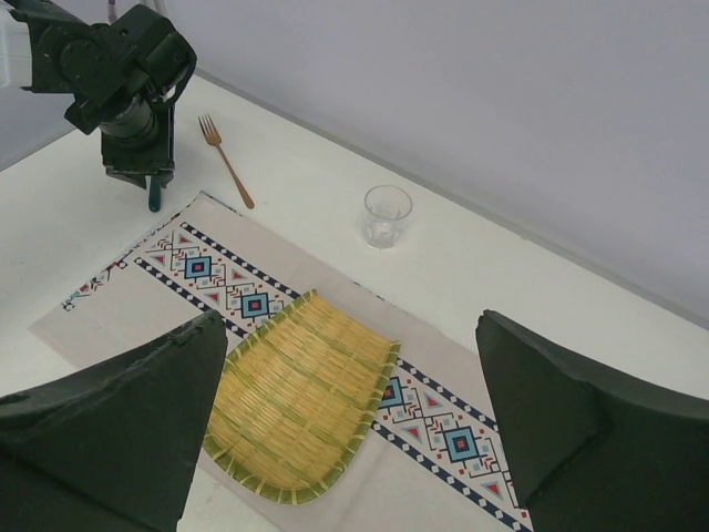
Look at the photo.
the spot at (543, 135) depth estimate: 21.9 inches
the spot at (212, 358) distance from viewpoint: 5.2 inches
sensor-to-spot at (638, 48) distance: 17.3 inches
